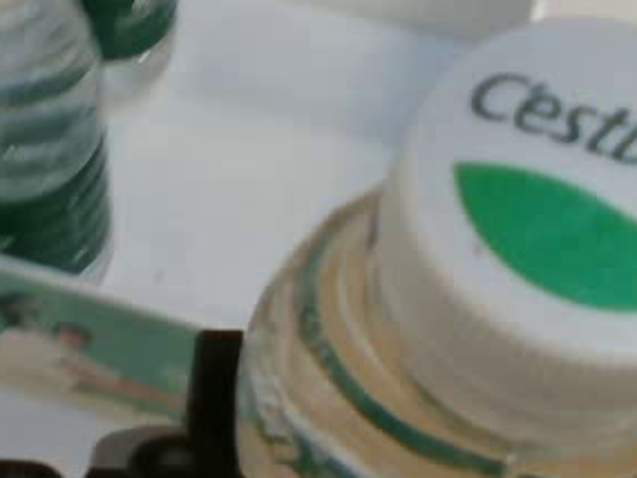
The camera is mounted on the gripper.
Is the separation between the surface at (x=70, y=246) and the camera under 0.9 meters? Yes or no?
yes
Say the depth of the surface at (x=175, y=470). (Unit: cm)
13.4
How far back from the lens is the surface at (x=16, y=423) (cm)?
46.2
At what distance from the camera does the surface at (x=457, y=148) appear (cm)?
11.6
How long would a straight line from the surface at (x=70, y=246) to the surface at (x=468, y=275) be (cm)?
33.6
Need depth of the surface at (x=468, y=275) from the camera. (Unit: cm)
11.1
